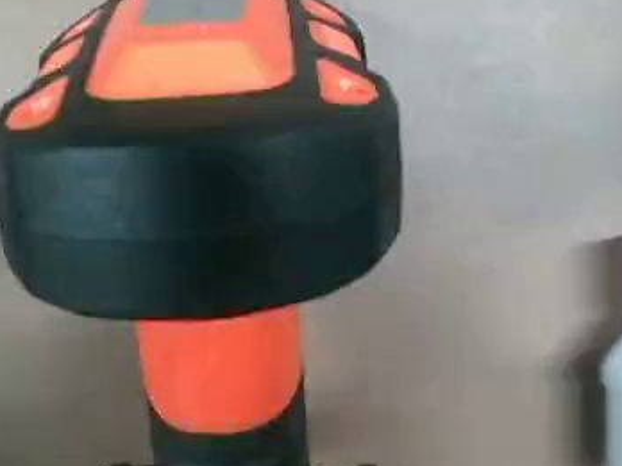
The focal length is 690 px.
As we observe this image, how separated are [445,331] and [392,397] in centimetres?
2.7

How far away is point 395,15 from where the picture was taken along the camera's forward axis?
19.8 centimetres

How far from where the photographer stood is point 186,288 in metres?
0.08

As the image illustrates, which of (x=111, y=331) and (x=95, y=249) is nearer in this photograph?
(x=95, y=249)

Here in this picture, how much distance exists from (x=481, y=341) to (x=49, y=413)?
13.9 cm

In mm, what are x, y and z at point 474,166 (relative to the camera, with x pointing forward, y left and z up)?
(206, -48, 19)

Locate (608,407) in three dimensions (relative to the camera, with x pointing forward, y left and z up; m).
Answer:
(0.198, -0.086, -0.051)

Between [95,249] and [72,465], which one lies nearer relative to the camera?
[95,249]

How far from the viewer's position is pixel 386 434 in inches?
8.60

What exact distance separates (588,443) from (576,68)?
4.59 inches

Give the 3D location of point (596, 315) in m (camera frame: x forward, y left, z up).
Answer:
(0.213, -0.087, -0.025)

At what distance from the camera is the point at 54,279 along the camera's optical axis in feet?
0.28

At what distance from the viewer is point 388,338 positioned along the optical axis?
0.21 meters

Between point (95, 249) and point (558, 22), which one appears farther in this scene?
point (558, 22)

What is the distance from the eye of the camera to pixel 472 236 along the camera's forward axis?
0.21m

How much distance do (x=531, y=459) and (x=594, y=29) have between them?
0.13 metres

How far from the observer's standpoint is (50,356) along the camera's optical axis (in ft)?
0.70

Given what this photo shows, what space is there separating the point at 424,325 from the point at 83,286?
0.15 m

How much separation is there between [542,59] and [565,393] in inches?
4.02

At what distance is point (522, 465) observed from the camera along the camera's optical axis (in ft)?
0.72

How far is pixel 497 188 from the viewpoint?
0.21m
